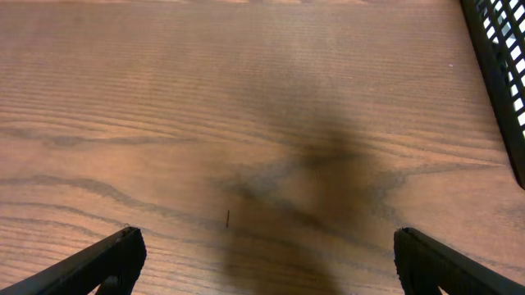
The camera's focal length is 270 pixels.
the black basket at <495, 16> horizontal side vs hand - right
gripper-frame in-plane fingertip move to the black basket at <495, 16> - 19.9 cm to the right, 7.3 cm up
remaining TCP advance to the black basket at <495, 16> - 18.4 cm
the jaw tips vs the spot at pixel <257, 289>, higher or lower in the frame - higher
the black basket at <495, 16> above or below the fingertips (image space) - above
